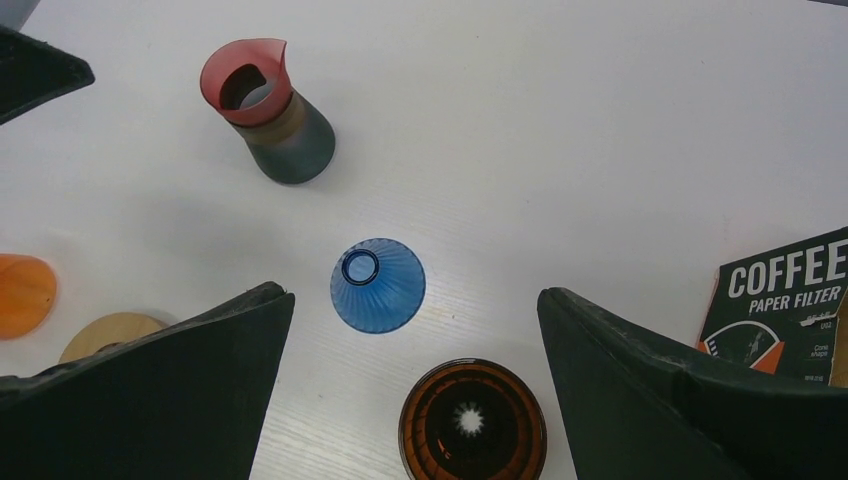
the blue ribbed translucent cone left-right relation to gripper ... Left.
end effector approach offset of the blue ribbed translucent cone ... 13 cm.
